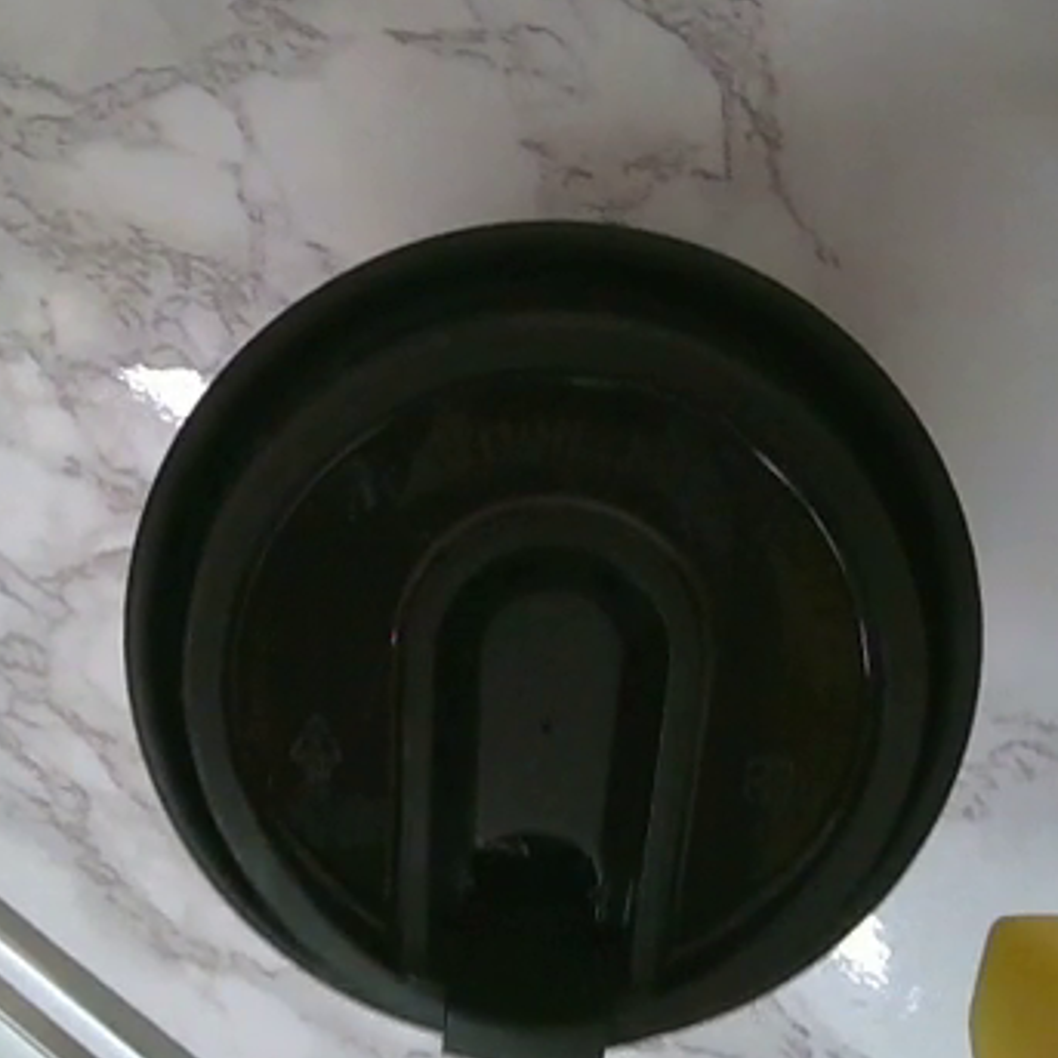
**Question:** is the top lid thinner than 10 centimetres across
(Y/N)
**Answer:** Y

